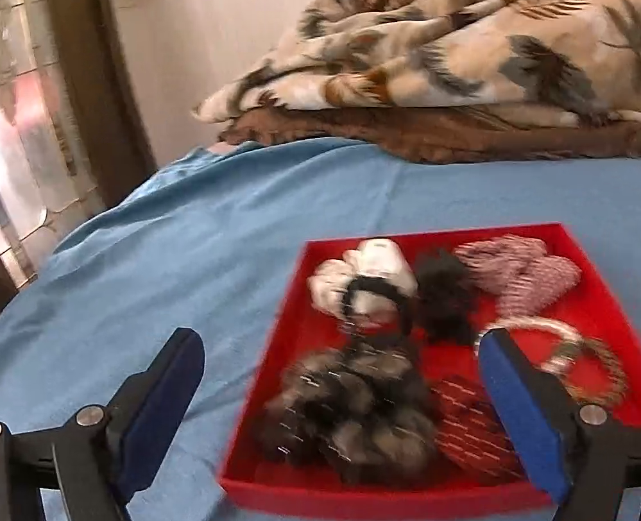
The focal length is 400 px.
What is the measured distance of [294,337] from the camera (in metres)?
0.293

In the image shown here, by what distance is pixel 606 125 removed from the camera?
0.460 metres

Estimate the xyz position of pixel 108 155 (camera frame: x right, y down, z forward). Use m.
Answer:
(-0.610, -0.285, 0.984)

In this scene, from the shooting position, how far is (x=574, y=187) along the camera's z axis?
1.390 ft

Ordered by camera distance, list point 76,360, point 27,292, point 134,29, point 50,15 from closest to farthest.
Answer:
1. point 76,360
2. point 27,292
3. point 50,15
4. point 134,29

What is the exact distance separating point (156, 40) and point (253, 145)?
0.668 m

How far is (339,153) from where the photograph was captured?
600mm

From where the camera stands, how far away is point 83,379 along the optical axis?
287 millimetres

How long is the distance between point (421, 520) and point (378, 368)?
0.283ft

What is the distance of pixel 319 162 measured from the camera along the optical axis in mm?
594

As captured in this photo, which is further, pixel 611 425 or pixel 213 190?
pixel 213 190

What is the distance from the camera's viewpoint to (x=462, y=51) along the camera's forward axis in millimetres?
499

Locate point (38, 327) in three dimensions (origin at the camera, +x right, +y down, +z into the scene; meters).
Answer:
(-0.324, 0.084, 0.364)

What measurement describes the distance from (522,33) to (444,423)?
540 millimetres

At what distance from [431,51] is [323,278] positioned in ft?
1.405

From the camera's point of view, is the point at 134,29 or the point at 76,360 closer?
the point at 76,360

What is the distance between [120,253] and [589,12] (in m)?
0.762

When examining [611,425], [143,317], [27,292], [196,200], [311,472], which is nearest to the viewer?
[611,425]

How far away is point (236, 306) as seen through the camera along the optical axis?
0.352 m

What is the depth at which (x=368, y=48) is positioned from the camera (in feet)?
1.941

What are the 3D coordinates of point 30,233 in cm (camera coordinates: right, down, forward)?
(-70.7, -4.6, 76.9)

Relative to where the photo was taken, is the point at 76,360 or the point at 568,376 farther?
the point at 76,360

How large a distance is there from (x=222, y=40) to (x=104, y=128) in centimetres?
41.9
